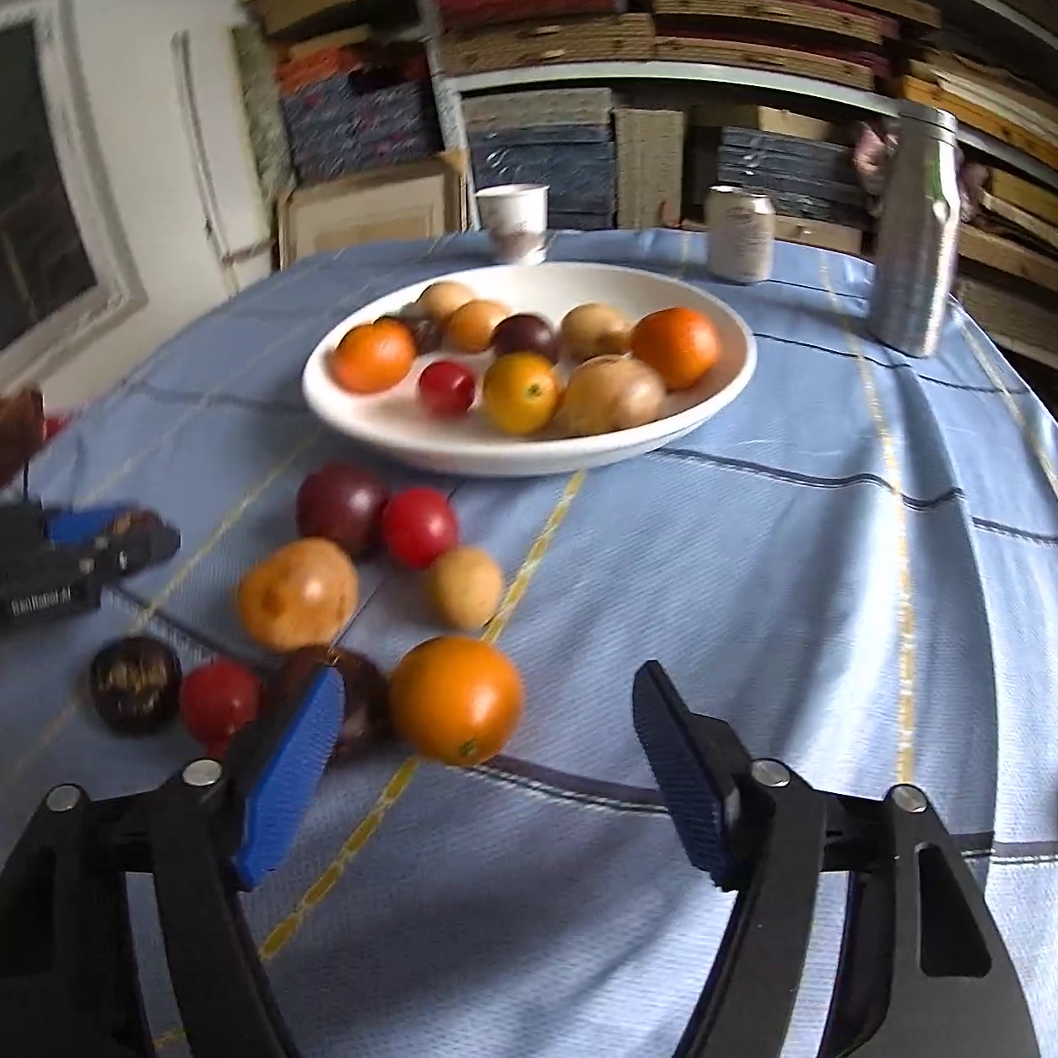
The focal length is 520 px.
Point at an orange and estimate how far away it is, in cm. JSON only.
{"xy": [456, 700], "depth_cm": 12.8}
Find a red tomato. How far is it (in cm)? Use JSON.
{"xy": [219, 700], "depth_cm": 14.2}
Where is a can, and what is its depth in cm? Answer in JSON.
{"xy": [739, 233], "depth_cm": 37.0}
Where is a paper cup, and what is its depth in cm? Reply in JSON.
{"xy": [515, 219], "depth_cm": 45.2}
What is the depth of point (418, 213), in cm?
120.7
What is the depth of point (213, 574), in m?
0.222
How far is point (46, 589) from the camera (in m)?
0.140
